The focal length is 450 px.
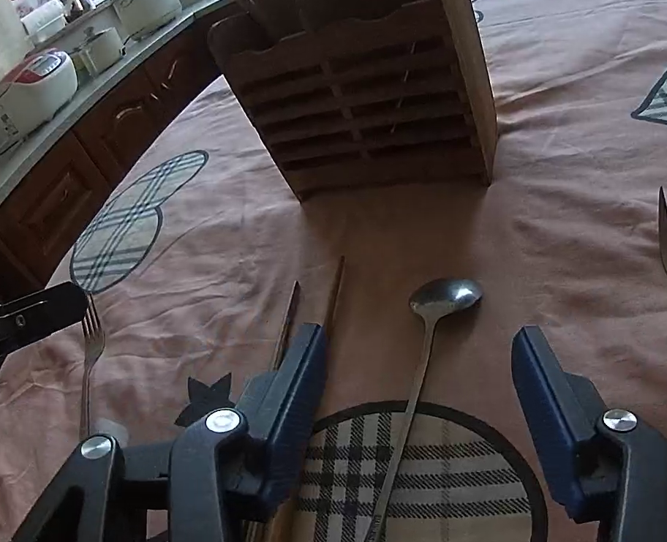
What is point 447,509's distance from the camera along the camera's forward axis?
0.466ft

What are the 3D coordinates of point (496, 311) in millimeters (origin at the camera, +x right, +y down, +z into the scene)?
(69, 18, 184)

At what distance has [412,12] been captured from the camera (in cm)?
18.0

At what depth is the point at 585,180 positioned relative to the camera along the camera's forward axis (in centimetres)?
20.7

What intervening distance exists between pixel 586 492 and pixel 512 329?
119 mm

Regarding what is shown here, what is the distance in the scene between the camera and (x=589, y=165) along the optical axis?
212 millimetres

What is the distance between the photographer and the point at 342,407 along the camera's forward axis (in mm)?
188

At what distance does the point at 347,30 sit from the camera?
199 millimetres

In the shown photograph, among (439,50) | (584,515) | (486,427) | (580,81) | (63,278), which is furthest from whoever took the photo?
(63,278)

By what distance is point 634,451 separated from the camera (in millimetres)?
62

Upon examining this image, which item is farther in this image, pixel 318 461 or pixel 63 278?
pixel 63 278

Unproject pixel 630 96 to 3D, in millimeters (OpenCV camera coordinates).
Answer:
(193, -113, 233)

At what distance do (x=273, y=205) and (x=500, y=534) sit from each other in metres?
0.252

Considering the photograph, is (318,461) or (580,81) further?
(580,81)

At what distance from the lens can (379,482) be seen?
0.159m

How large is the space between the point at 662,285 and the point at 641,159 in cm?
8.8

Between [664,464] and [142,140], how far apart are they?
55.35 inches

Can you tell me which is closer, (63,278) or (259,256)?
(259,256)

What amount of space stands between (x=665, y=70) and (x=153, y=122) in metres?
1.349

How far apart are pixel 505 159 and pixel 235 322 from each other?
0.184 metres

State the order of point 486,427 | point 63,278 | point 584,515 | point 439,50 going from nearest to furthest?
point 584,515 → point 486,427 → point 439,50 → point 63,278

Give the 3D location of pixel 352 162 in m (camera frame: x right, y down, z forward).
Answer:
(0.011, -0.065, 0.267)

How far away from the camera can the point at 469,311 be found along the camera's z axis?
0.191 metres
